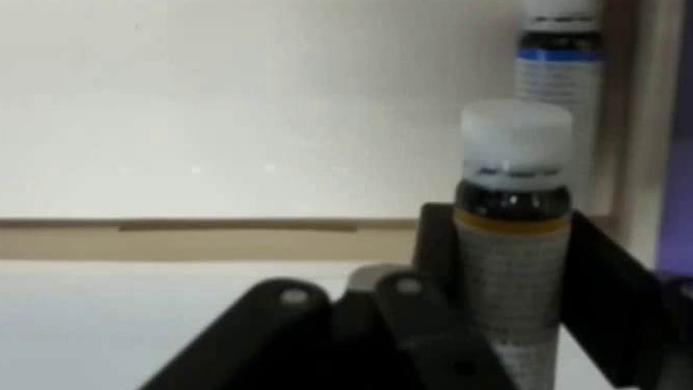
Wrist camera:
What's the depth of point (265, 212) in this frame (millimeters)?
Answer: about 250 millimetres
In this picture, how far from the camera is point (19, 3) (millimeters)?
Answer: about 234 millimetres
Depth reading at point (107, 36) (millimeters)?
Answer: about 235 millimetres
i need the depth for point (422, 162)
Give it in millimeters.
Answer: about 239 millimetres
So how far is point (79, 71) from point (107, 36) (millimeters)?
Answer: about 15 millimetres
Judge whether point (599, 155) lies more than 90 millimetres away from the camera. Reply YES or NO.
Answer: YES
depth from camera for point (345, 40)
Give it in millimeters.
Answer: about 228 millimetres
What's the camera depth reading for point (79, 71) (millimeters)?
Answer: about 240 millimetres
